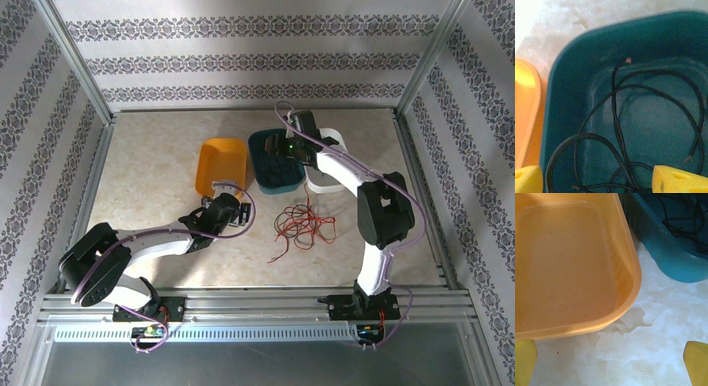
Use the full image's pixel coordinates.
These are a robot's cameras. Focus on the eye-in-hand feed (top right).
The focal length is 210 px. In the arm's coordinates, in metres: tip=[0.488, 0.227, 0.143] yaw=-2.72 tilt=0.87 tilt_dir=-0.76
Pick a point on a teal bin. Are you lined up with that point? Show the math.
Teal bin: at (649, 23)
Going straight down, the gripper lands at: (649, 171)
Gap right in the image: about 0.023 m
Gap up in the image: about 0.120 m
Image right, in the arm's axes = (cos(yaw), sin(yaw)) = (cos(-2.72), sin(-2.72)) = (-0.912, -0.409)
Image up, in the arm's axes = (-sin(yaw), cos(yaw)) = (0.409, -0.912)
Move = gap right * image right + gap up * image up = 0.023 * (-0.912, -0.409) + 0.120 * (0.409, -0.912) = (0.028, -0.119) m
Goal = tip + move = (0.488, 0.227) + (0.028, -0.119) = (0.516, 0.108) m
Distance to move = sqrt(0.028^2 + (-0.119)^2) = 0.122 m
Lined up (within 0.02 m)? 0.122 >= 0.02, so no
